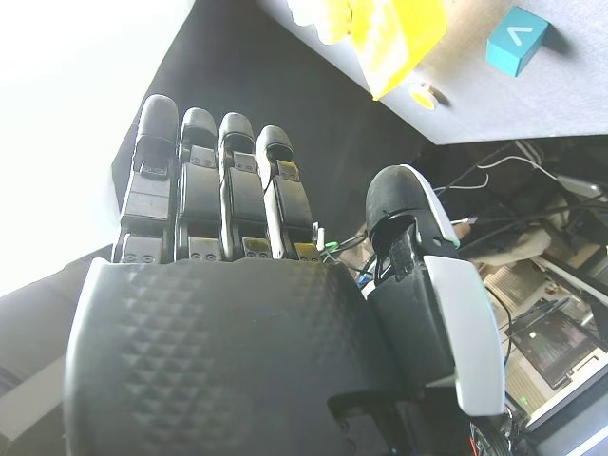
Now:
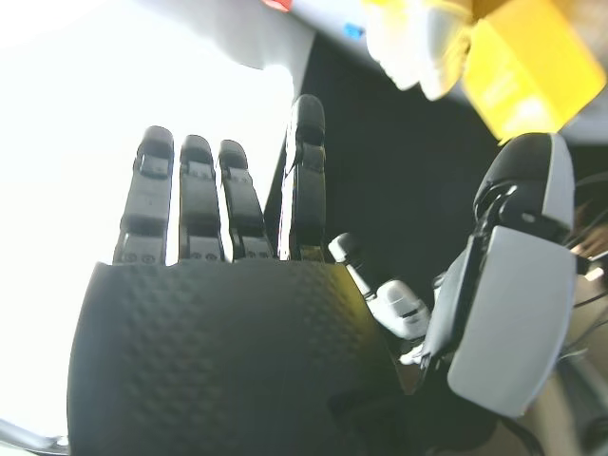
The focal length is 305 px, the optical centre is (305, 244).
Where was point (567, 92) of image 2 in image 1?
[421, 24]
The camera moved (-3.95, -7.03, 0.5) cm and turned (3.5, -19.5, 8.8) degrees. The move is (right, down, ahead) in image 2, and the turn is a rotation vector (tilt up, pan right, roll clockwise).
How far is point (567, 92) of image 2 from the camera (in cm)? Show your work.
Match in image 1: (421, 24)
Lens distortion: too large to triangulate
Depth ≈ 18.6 cm
